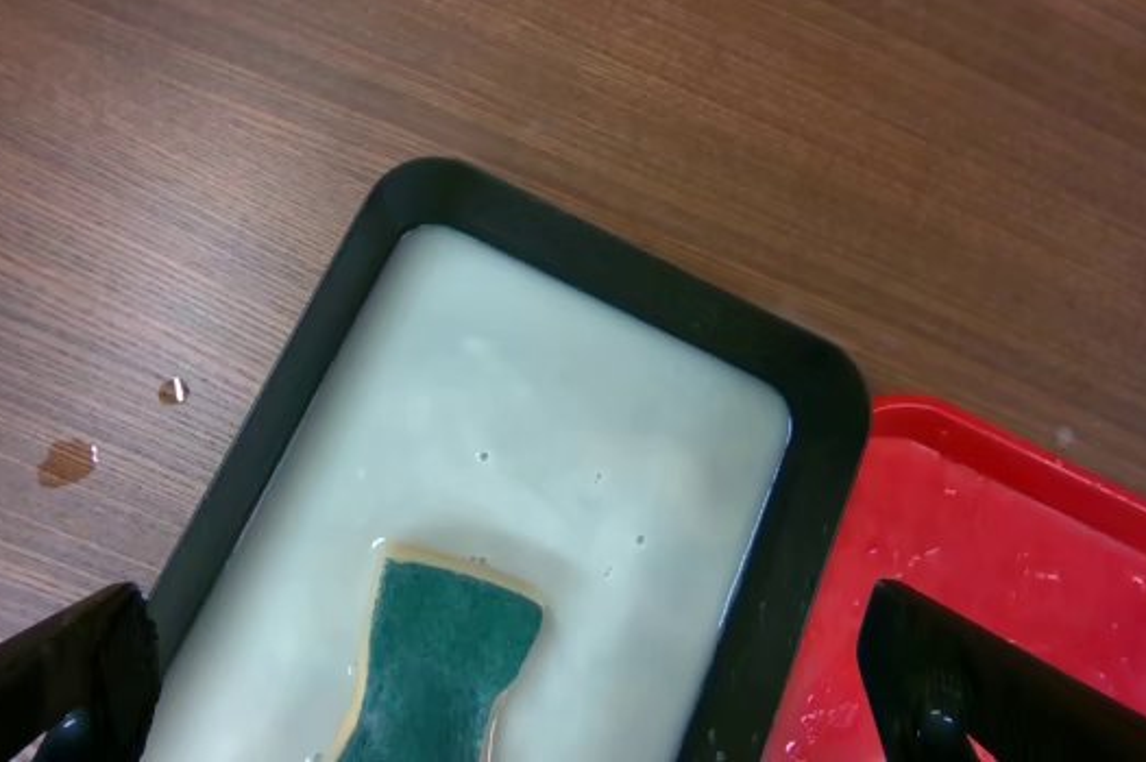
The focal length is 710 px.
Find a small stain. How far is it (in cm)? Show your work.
Pixel: (68, 464)
Endpoints: (42, 462), (96, 462)
Size in the image = 96 - 42 = 54 px
Real size ≈ 1.8 cm
Distance from the camera = focal length × real size / size in the image = 710 × 1.8 / 54 = 23.7 cm
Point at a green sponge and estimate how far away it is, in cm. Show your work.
Pixel: (456, 617)
Endpoints: (363, 651), (505, 687)
Size in the image = √((505 - 363)² + (687 - 651)²) = 146 px
Real size ≈ 5.0 cm
Distance from the camera = focal length × real size / size in the image = 710 × 5.0 / 146 = 24.3 cm
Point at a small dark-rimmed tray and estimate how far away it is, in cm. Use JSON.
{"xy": [432, 192], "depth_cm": 25.4}
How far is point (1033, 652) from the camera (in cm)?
27.0
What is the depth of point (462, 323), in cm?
26.9
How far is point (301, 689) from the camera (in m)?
0.237
